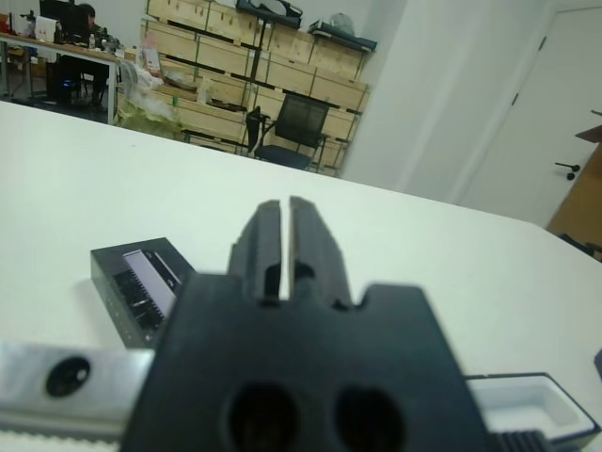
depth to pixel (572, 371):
25.0 cm.
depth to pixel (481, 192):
267.5 cm.
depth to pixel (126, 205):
30.5 cm.
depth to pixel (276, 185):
50.9 cm.
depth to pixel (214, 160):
54.5 cm.
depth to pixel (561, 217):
190.1 cm.
